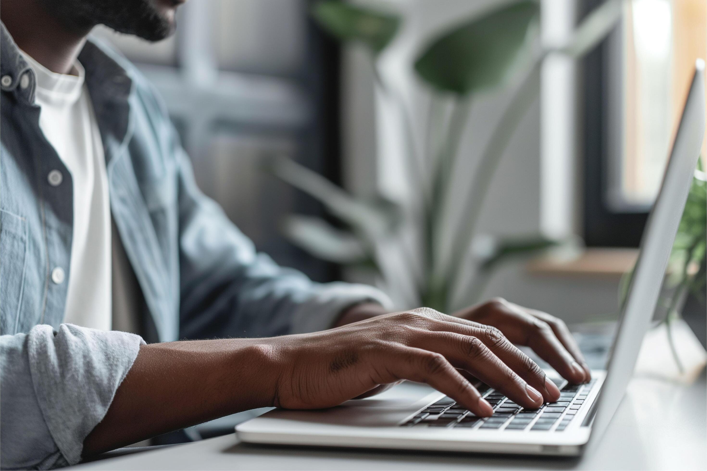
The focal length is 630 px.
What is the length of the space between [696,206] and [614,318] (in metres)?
0.36

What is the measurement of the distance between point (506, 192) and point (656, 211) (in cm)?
154

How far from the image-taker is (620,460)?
41cm

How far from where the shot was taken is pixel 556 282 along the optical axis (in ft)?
6.19

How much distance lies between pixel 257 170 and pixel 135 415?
60.9 inches

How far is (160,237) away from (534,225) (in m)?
1.33

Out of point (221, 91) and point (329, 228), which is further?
point (329, 228)

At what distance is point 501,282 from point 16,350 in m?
1.72

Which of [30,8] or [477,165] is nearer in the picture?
[30,8]

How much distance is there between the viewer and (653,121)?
6.38ft

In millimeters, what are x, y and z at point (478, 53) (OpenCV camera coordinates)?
(301, -440, 1527)

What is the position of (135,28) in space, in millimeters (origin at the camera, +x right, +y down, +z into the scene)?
(-282, -267, 818)

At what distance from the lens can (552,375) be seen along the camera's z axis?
0.63 m

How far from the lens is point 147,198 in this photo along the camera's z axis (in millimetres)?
880

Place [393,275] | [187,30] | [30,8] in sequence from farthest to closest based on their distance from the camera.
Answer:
[393,275], [187,30], [30,8]

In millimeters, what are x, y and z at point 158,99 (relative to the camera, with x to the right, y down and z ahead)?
(-309, -217, 1005)

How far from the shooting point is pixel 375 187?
216 centimetres

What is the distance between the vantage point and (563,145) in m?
2.02

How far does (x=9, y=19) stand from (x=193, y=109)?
1045 mm

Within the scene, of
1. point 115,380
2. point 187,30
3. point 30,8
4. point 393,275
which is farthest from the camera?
point 393,275

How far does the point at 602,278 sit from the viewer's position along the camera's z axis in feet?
5.77

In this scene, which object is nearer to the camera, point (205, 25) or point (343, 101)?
point (205, 25)

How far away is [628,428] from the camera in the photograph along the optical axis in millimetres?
493
